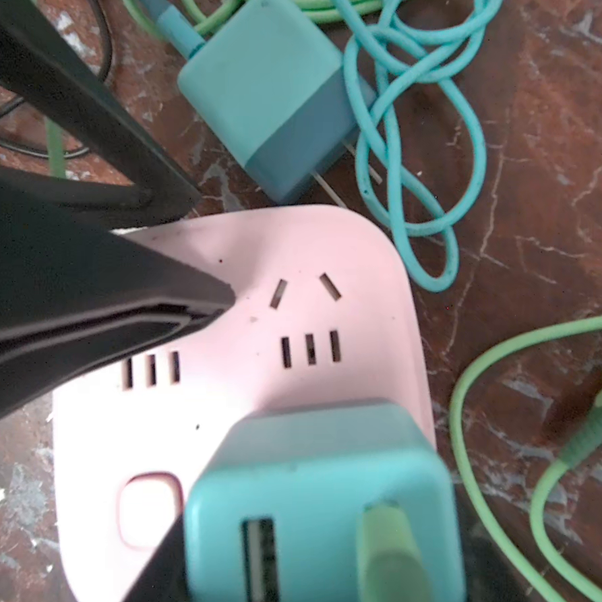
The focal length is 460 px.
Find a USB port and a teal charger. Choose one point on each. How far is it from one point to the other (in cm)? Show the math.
USB port: pixel (257, 530), depth ≈ 6.7 cm
Teal charger: pixel (292, 555), depth ≈ 6.6 cm
Gap in the image plane ≈ 0.6 cm
Depth gap = 6.7 − 6.6 = 0.1 cm
Distance = √(gap in the image plane² + depth gap²) = √(0.6² + 0.1²) = 0.6 cm
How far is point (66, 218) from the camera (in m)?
0.064
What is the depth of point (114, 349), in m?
0.099
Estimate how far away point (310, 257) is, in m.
0.120
